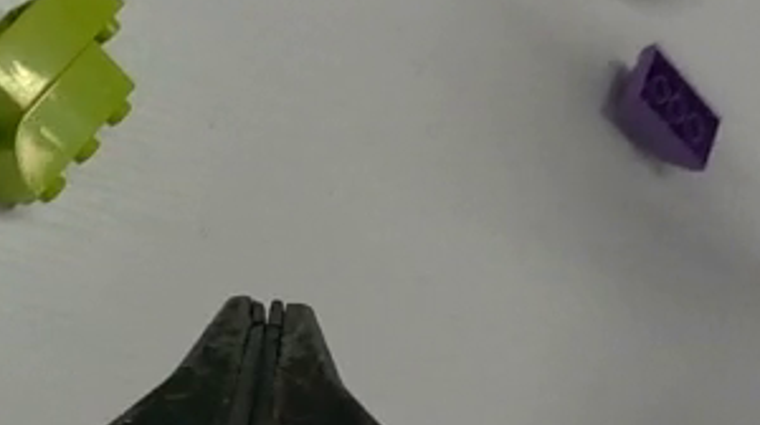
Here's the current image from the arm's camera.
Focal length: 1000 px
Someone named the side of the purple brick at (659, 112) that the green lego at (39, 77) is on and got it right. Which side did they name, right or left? Left
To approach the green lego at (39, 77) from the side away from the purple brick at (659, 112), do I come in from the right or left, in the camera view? Left
